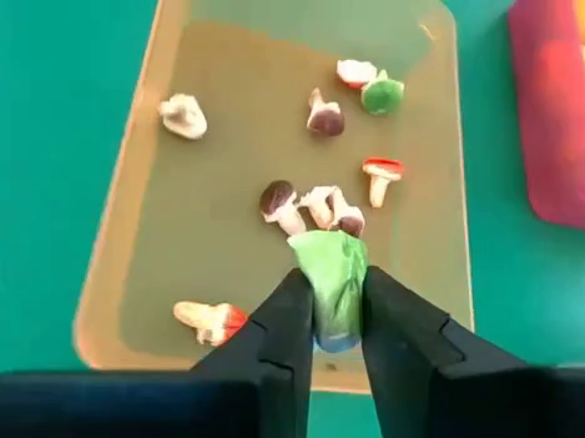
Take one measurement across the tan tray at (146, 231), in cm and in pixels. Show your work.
Real size ≈ 20.3 cm
Edges: (111, 187), (463, 166)
Size in pixels = √((463 − 111)² + (187 − 166)²) = 353 px
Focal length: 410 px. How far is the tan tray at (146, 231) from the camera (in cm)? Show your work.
Depth = focal length × real size ÷ size in pixels = 410 × 20.3 ÷ 353 = 23.6 cm
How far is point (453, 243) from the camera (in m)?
0.226
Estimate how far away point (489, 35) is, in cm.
38.7
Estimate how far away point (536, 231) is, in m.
0.327
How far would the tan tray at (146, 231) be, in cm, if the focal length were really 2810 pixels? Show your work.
Depth = focal length × real size ÷ size in pixels = 2810 × 20.3 ÷ 353 = 161.6 cm
